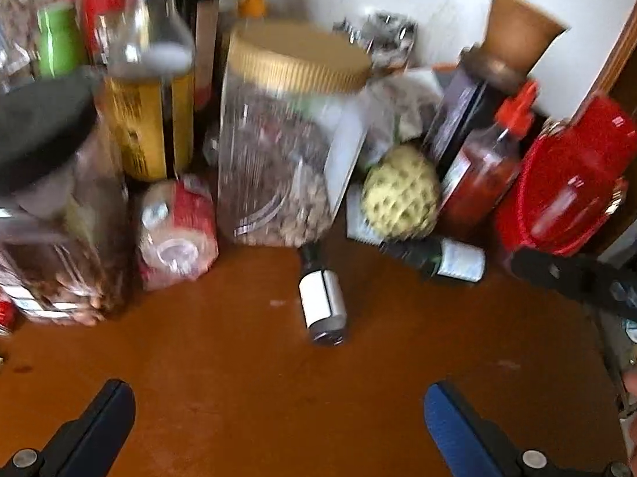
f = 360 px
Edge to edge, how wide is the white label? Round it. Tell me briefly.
The white label measures 3 centimetres across.

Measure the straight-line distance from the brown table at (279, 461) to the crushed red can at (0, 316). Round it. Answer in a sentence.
Between the brown table and the crushed red can, the distance is 21 centimetres.

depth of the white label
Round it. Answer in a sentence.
The camera's distance to the white label comes out to 23 centimetres.

